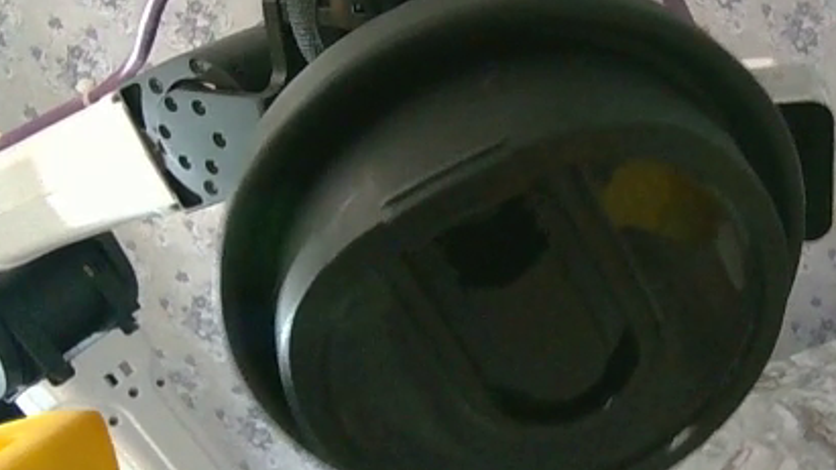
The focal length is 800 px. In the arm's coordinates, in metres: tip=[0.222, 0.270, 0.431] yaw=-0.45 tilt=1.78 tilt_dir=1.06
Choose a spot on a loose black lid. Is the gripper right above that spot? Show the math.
Loose black lid: at (509, 245)
Where the gripper would land: (510, 444)
Gap right in the image: about 0.007 m
Gap up in the image: about 0.008 m
Image right, in the arm's axes = (cos(yaw), sin(yaw)) = (cos(-0.45), sin(-0.45)) = (0.900, -0.435)
Image up, in the arm's axes = (-sin(yaw), cos(yaw)) = (0.435, 0.900)
Move = gap right * image right + gap up * image up = 0.007 * (0.900, -0.435) + 0.008 * (0.435, 0.900) = (0.010, 0.004) m
New position = tip + move = (0.222, 0.270) + (0.010, 0.004) = (0.232, 0.274) m
Length of the move = sqrt(0.010^2 + 0.004^2) = 0.011 m
Lined up (within 0.02 m)? 0.011 < 0.02, so yes
